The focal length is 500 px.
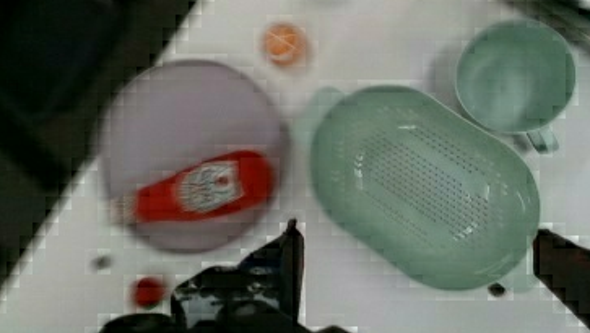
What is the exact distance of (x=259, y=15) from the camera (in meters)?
0.606

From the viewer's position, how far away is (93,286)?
0.609 meters

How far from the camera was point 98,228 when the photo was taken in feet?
1.986

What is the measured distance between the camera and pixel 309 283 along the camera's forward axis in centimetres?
59.6

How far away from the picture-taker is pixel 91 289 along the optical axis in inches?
23.97

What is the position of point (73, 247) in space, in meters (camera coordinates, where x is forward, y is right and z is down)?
(0.604, -0.257, 0.095)

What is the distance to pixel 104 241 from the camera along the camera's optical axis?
0.607 m

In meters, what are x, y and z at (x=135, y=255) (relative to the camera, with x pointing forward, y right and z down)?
(0.612, -0.189, 0.106)

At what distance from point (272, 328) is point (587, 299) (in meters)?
0.095

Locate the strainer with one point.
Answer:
[423, 182]

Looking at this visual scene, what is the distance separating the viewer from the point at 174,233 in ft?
1.974

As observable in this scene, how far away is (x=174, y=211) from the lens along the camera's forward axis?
57.5 centimetres
